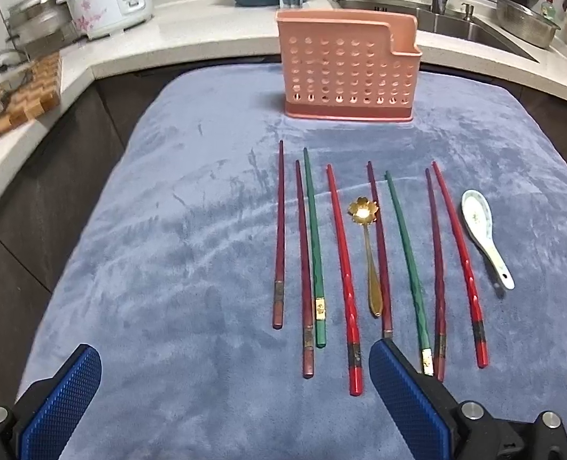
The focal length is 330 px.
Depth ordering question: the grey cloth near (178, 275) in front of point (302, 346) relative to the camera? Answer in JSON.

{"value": false}

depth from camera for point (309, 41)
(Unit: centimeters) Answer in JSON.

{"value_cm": 35}

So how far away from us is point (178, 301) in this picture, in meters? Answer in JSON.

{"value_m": 0.26}

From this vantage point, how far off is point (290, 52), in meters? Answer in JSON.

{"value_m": 0.37}

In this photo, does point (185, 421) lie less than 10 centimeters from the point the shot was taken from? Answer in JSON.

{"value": false}

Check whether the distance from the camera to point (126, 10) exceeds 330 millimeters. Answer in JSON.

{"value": true}

